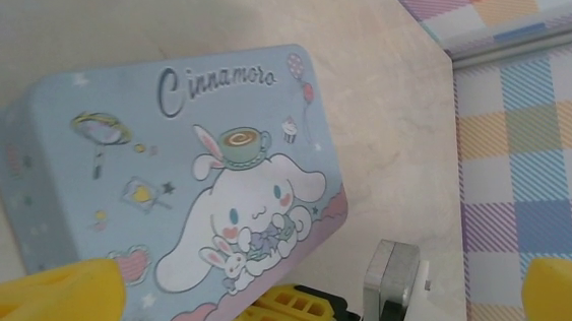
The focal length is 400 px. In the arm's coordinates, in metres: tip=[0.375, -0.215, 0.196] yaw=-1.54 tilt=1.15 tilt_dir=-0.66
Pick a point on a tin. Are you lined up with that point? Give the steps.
Tin: at (173, 180)
Going straight down, the gripper lands at: (25, 272)
Error right in the picture ≈ 0.023 m
Error up in the picture ≈ 0.039 m
Picture right, in the arm's axes = (cos(yaw), sin(yaw)) = (cos(-1.54), sin(-1.54)) = (0.031, -1.000)
Picture up, in the arm's axes = (-sin(yaw), cos(yaw)) = (1.000, 0.031)
Move = error right × picture right + error up × picture up = 0.023 × (0.031, -1.000) + 0.039 × (1.000, 0.031) = (0.040, -0.022) m
Target = tip + move = (0.375, -0.215) + (0.040, -0.022) = (0.415, -0.237) m
Distance to move = √(0.040² + (-0.022)²) = 0.046 m
Lined up (within 0.02 m)? 0.046 ≥ 0.02, so no
